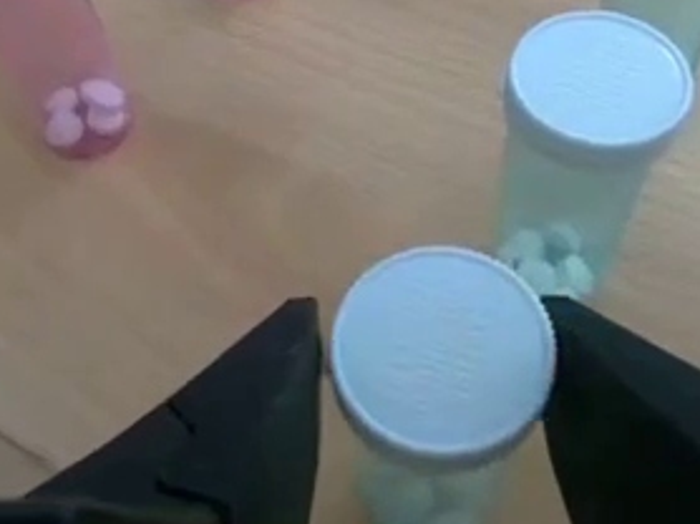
1. Set the gripper width for the white cap at pixel (439, 336): how wide is it, in cm? Format: JSON
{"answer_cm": 2.5}
